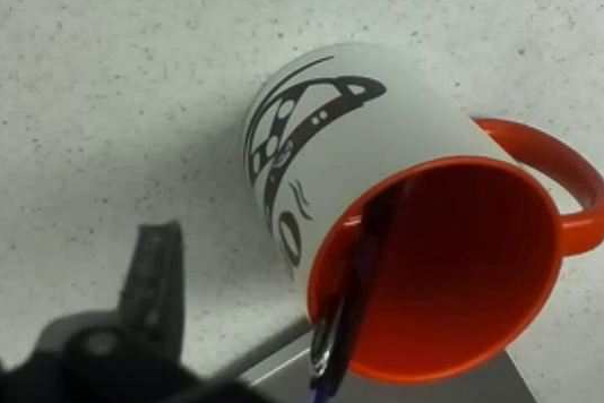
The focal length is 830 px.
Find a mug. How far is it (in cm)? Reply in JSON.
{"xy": [356, 133], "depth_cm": 25.9}
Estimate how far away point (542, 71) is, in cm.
34.3
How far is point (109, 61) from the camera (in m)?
0.303
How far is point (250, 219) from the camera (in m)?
0.345
